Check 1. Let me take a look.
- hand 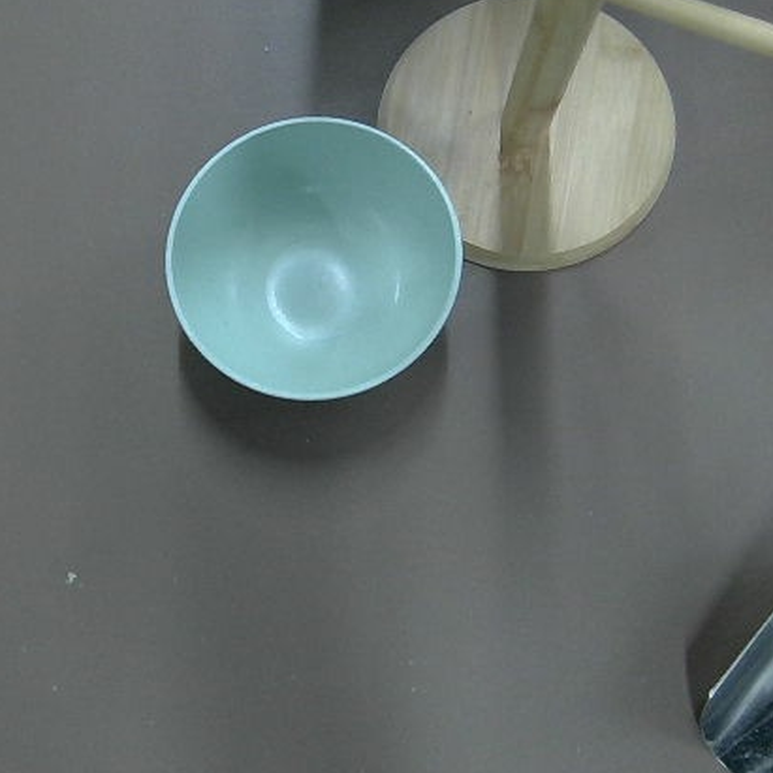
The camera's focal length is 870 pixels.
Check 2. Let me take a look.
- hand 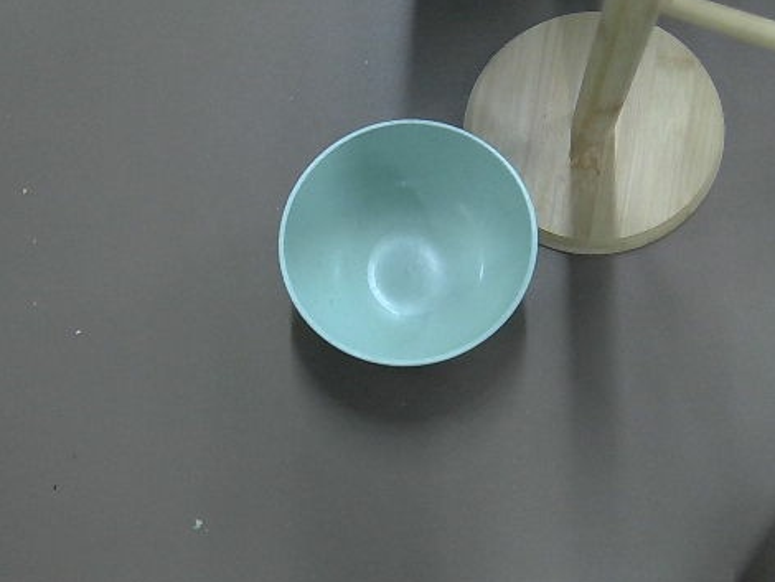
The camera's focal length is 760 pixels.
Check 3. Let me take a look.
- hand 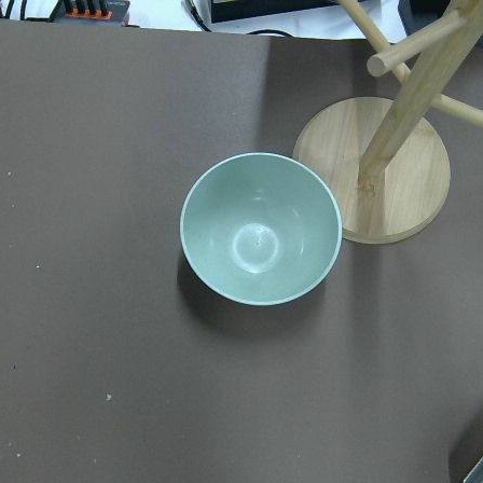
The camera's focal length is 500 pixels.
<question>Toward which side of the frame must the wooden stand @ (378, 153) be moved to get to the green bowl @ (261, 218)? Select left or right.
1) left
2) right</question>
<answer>1</answer>
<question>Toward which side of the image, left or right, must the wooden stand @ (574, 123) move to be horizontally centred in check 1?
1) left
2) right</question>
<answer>1</answer>
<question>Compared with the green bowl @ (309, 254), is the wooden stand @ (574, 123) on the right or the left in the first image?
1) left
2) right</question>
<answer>2</answer>
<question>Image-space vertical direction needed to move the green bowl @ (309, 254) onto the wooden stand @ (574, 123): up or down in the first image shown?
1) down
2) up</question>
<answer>2</answer>
